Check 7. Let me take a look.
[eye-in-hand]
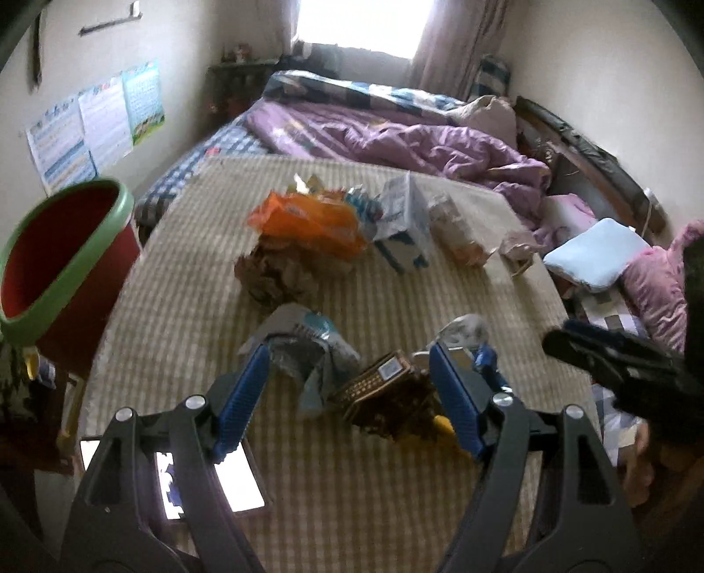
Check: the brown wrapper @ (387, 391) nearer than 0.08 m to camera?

nope

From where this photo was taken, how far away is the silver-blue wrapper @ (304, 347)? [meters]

about 0.174 m

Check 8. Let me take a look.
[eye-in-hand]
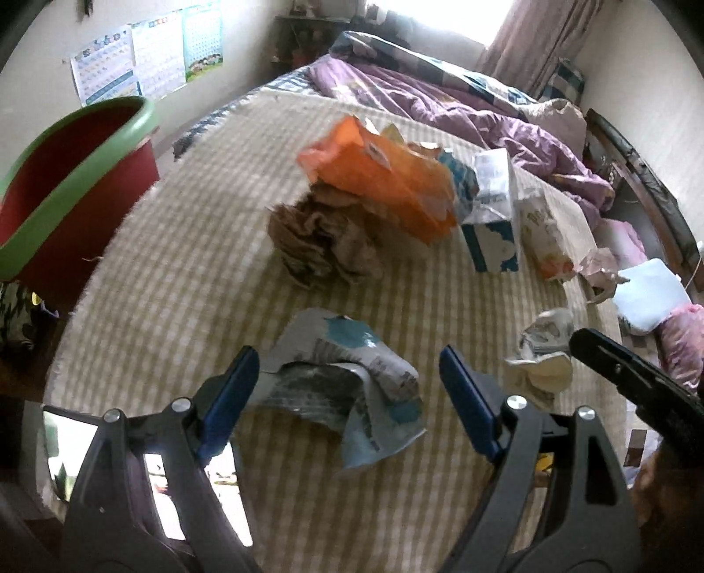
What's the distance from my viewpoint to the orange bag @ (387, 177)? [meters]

about 0.128 m

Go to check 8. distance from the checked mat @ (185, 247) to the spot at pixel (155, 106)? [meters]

about 1.744 m

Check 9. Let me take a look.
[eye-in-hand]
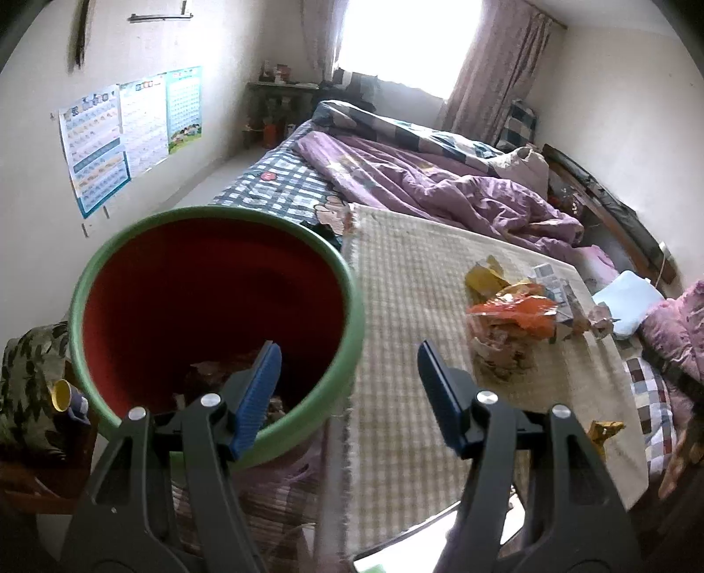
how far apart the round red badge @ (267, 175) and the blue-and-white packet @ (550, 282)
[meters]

about 1.114 m

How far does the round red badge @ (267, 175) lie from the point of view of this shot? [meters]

about 1.094 m

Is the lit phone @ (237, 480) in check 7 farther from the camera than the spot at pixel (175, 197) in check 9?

nope

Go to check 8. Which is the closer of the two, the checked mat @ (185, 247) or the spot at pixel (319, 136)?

the checked mat @ (185, 247)

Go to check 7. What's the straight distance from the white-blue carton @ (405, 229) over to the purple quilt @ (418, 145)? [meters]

about 0.991 m

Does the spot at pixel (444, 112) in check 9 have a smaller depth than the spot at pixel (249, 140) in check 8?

nope

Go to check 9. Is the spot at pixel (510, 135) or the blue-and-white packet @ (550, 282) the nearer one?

the blue-and-white packet @ (550, 282)

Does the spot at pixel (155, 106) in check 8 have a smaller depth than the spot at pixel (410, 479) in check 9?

nope

